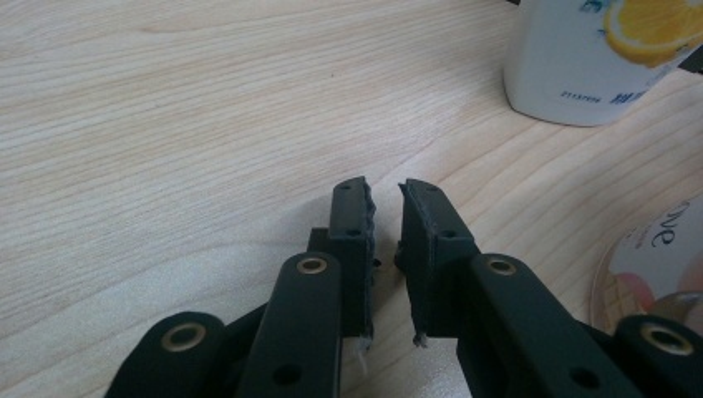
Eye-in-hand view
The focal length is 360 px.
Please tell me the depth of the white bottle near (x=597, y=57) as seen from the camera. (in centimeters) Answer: Its depth is about 11.2 centimeters.
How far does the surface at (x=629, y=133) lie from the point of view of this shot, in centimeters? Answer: Roughly 14.2 centimeters.
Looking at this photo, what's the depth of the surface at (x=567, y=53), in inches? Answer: I'd say 4.5 inches.
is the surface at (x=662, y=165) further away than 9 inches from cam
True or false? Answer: false
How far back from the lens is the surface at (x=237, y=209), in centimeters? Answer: 11.3 centimeters from the camera.
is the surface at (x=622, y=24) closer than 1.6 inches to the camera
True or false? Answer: false
